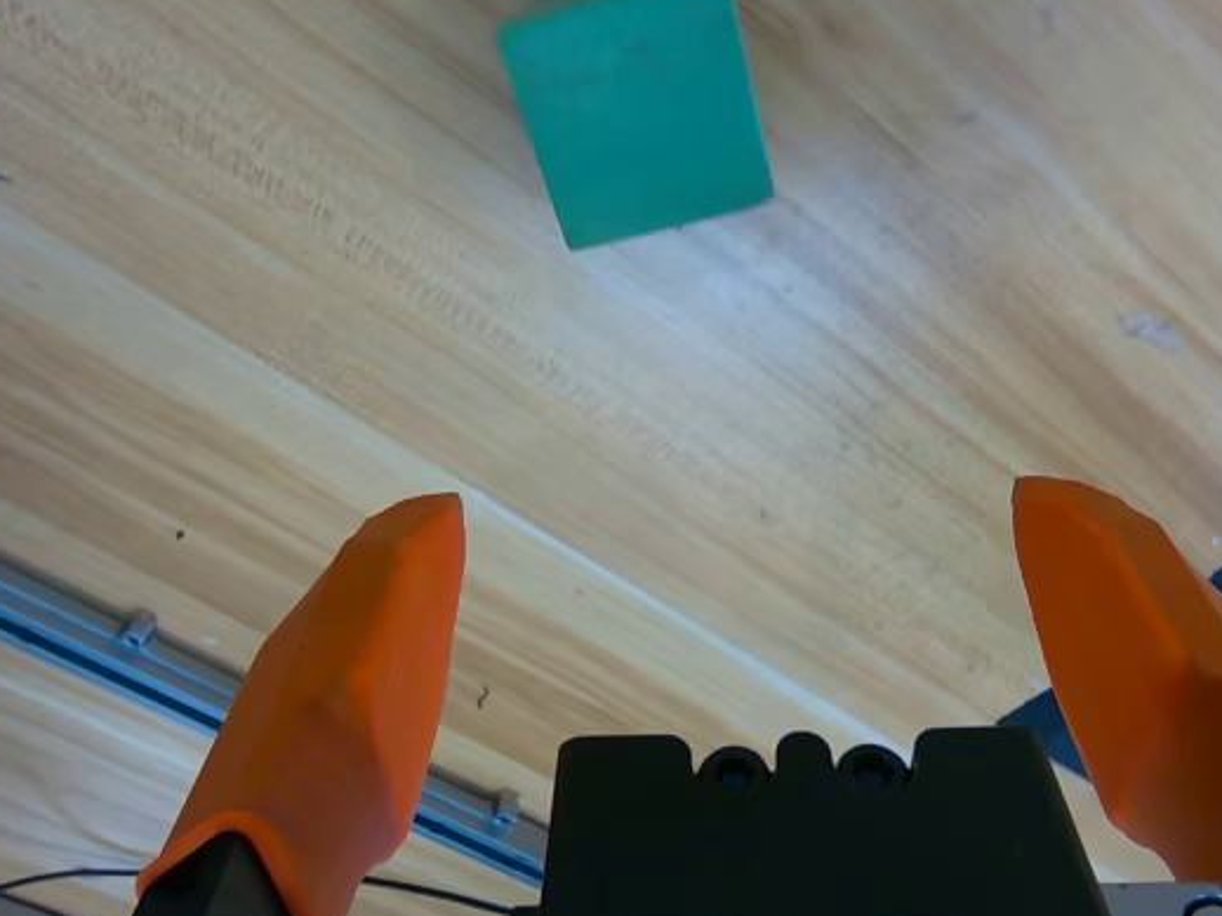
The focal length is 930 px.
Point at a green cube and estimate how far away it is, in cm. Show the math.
Location: (629, 74)
Endpoints: (531, 131), (749, 73)
Size in the image = √((749 - 531)² + (131 - 73)²) = 226 px
True size ≈ 3.9 cm
Distance from the camera = focal length × true size / size in the image = 930 × 3.9 / 226 = 16.0 cm
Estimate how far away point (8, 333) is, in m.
0.24
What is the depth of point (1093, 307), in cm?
22.0
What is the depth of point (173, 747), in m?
0.33
